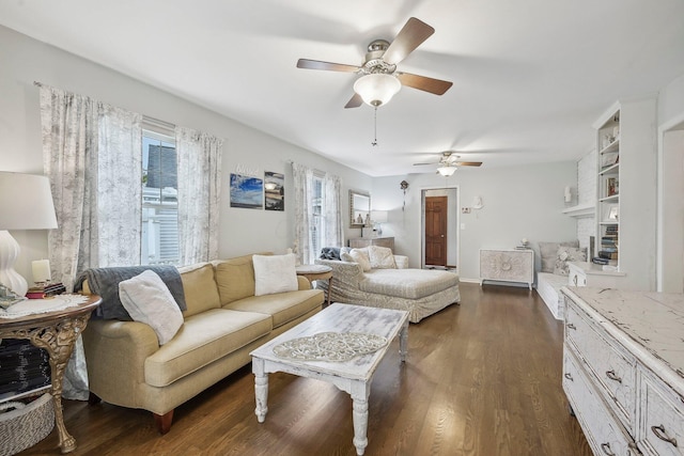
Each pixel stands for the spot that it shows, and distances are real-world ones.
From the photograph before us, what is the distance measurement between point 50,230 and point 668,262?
4860 millimetres

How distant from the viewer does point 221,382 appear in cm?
235

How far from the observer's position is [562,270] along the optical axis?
5160 millimetres

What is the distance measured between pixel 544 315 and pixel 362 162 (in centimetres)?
383

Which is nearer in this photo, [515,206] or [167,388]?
[167,388]

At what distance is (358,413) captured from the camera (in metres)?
1.54

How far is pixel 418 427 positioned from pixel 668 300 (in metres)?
1.53

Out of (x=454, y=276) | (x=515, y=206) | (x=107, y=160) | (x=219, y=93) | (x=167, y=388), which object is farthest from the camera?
(x=515, y=206)

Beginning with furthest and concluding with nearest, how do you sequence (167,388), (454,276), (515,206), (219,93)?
(515,206) → (454,276) → (219,93) → (167,388)

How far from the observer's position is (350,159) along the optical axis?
18.1 ft

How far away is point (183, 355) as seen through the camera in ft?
5.99

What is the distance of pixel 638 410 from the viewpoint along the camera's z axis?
3.43ft

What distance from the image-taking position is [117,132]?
238 cm

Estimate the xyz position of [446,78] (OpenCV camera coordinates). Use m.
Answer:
(0.86, -1.23, 2.44)

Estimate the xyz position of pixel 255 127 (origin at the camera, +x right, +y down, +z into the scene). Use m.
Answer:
(-1.09, -1.27, 3.75)

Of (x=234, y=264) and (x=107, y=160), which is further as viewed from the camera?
(x=234, y=264)

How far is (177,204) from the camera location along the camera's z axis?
290 cm

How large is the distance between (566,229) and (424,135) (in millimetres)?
3843

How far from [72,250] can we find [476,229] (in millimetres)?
6446

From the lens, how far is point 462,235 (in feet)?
21.4

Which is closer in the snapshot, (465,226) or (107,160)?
(107,160)

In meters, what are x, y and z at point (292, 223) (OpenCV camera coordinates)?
(-0.75, -0.06, 4.46)

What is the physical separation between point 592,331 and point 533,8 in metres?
1.75
